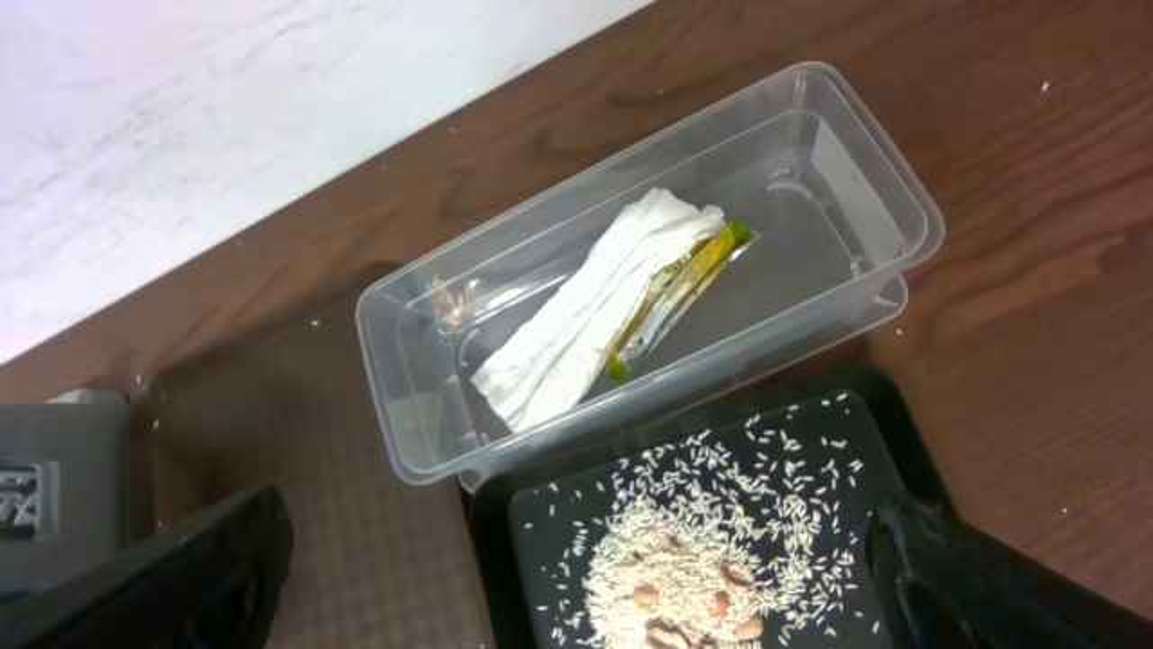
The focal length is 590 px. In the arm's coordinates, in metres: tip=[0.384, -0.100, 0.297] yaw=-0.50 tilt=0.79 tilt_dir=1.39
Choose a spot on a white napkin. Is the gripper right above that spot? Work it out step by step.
White napkin: pixel (534, 377)
Going straight down, the gripper lands at: (717, 518)
Offset right in the picture: about -0.117 m
Offset up in the picture: about 0.092 m
Picture right, in the arm's axes = (cos(yaw), sin(yaw)) = (cos(-0.50), sin(-0.50)) = (0.878, -0.479)
Picture up, in the arm's axes = (-sin(yaw), cos(yaw)) = (0.479, 0.878)
Move = offset right * picture right + offset up * picture up = -0.117 * (0.878, -0.479) + 0.092 * (0.479, 0.878) = (-0.059, 0.137) m
Goal = tip + move = (0.384, -0.100) + (-0.059, 0.137) = (0.325, 0.037) m
Length of the move = sqrt((-0.059)^2 + 0.137^2) = 0.149 m
Lined up (within 0.02 m)? 0.149 >= 0.02, so no
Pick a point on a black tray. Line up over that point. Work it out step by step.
Black tray: pixel (514, 498)
Going straight down, the gripper lands at: (717, 518)
Offset right in the picture: about -0.137 m
Offset up in the picture: about 0.012 m
Picture right, in the arm's axes = (cos(yaw), sin(yaw)) = (cos(-0.50), sin(-0.50)) = (0.878, -0.479)
Picture up, in the arm's axes = (-sin(yaw), cos(yaw)) = (0.479, 0.878)
Move = offset right * picture right + offset up * picture up = -0.137 * (0.878, -0.479) + 0.012 * (0.479, 0.878) = (-0.115, 0.076) m
Goal = tip + move = (0.384, -0.100) + (-0.115, 0.076) = (0.269, -0.024) m
Length of the move = sqrt((-0.115)^2 + 0.076^2) = 0.138 m
Lined up to begin with (within 0.02 m)? 0.138 >= 0.02, so no
